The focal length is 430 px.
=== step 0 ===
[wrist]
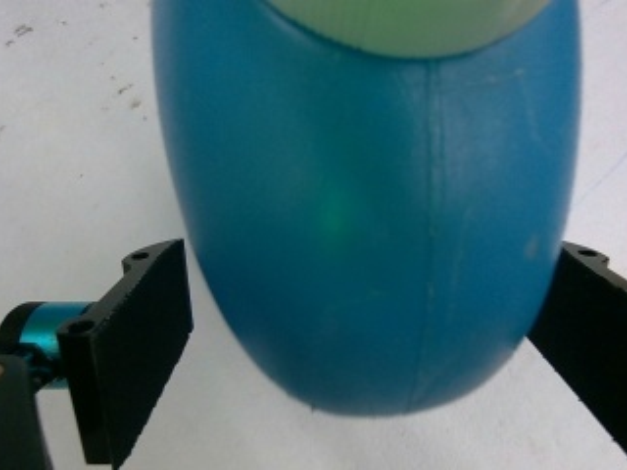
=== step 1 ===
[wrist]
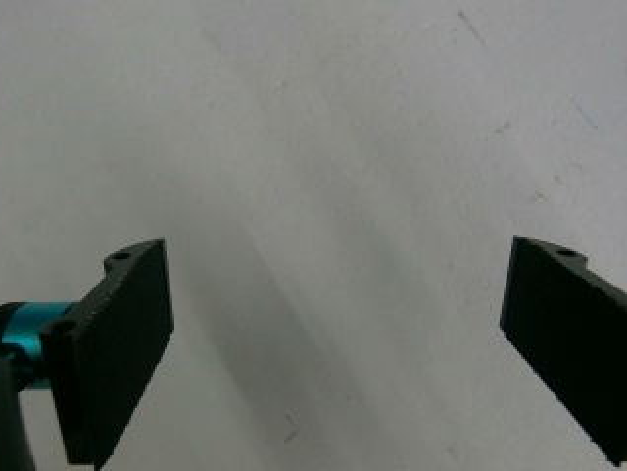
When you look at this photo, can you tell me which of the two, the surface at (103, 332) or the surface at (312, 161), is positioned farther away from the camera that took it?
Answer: the surface at (312, 161)
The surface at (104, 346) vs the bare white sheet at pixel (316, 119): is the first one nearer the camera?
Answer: yes
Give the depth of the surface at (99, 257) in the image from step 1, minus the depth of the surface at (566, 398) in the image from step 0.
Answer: -6.0 cm
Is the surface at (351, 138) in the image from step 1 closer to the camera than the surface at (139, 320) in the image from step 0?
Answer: no
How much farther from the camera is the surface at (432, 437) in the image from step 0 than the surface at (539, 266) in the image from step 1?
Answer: 10.4 cm
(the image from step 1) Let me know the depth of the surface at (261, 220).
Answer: 14.9 cm
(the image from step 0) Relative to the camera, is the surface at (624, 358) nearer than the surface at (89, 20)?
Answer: yes
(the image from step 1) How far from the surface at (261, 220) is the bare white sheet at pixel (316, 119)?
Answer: 4.2 cm
